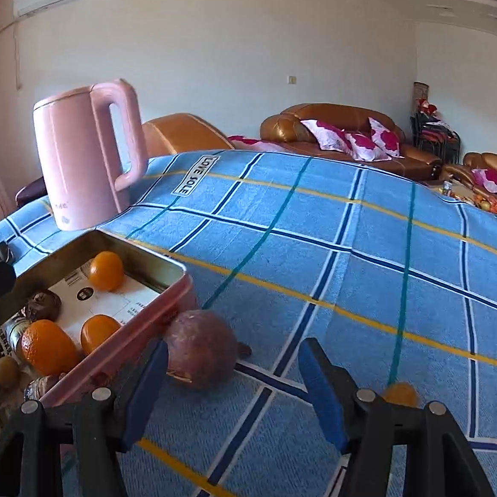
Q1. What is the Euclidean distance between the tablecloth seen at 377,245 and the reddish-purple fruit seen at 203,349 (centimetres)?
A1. 21.2 cm

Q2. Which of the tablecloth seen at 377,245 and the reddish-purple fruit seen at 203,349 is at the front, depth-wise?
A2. the reddish-purple fruit

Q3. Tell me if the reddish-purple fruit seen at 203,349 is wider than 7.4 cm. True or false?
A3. false

